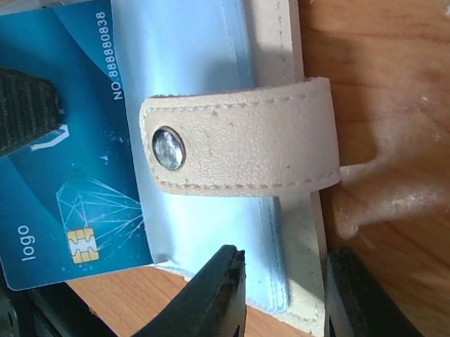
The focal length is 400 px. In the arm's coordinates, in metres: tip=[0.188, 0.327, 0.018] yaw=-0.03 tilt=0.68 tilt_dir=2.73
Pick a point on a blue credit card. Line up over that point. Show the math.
Blue credit card: at (60, 197)
Where the gripper would land: (298, 256)
Error right in the image ≈ -0.074 m
Error up in the image ≈ 0.005 m
Image right, in the arm's axes = (cos(yaw), sin(yaw)) = (cos(-0.03), sin(-0.03)) = (1.000, -0.030)
Image up, in the arm's axes = (-sin(yaw), cos(yaw)) = (0.030, 1.000)
Move = error right × image right + error up × image up = -0.074 × (1.000, -0.030) + 0.005 × (0.030, 1.000) = (-0.074, 0.007) m
Goal = tip + move = (0.188, 0.327) + (-0.074, 0.007) = (0.114, 0.334) m
Length of the move = √((-0.074)² + 0.007²) = 0.074 m
Lined up before the move (within 0.02 m)? 0.074 ≥ 0.02, so no
